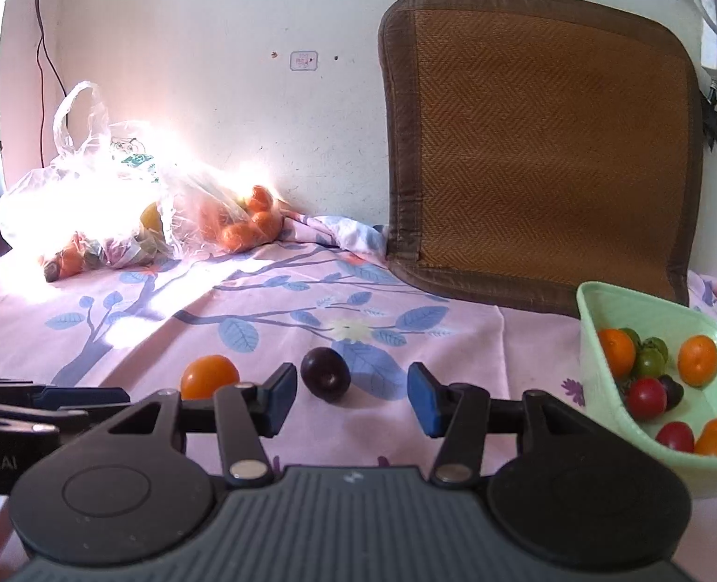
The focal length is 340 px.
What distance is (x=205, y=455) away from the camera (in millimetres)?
141

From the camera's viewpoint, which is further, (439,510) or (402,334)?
(402,334)

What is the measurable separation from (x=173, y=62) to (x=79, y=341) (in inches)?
15.37

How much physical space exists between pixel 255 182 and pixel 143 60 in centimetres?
28.3

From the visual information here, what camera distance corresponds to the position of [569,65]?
0.797 feet

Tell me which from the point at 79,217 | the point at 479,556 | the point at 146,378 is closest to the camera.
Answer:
the point at 479,556

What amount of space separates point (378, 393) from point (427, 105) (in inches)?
11.02

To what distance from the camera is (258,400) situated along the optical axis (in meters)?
0.091

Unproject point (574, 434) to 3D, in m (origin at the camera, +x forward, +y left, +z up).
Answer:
(0.068, -0.053, -0.035)

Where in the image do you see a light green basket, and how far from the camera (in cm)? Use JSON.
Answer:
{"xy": [613, 411], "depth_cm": 11.3}

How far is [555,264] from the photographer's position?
1.082 ft

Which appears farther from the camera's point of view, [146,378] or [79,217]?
[79,217]

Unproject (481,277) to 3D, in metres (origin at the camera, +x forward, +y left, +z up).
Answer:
(0.313, -0.115, 0.013)

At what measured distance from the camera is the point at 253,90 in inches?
14.03

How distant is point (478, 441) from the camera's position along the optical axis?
0.217 ft

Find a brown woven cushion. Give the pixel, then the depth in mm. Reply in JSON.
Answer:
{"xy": [541, 175], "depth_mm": 306}

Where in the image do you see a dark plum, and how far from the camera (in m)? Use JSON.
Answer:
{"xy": [325, 374], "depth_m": 0.176}

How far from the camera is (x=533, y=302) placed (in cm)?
28.8

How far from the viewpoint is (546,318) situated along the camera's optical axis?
0.268 m

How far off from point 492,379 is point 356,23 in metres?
0.363
